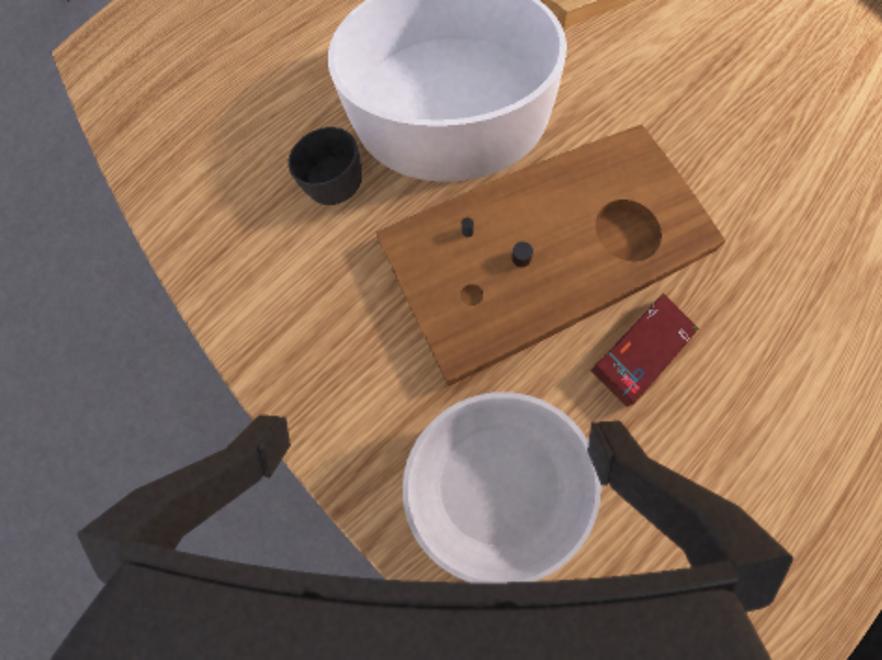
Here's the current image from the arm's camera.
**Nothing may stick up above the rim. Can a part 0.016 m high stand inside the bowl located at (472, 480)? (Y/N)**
Y

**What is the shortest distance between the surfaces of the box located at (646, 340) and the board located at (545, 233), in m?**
0.009 m

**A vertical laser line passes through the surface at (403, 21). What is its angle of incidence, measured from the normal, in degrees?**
86 degrees

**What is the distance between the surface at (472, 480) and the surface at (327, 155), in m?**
0.202 m

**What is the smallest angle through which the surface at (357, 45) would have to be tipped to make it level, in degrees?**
87 degrees

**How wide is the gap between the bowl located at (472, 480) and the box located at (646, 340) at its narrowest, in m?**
0.034 m

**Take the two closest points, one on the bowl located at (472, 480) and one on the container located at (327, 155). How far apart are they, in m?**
0.133 m

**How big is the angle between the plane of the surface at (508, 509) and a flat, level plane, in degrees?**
0 degrees

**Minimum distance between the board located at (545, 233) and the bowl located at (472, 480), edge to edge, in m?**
0.018 m

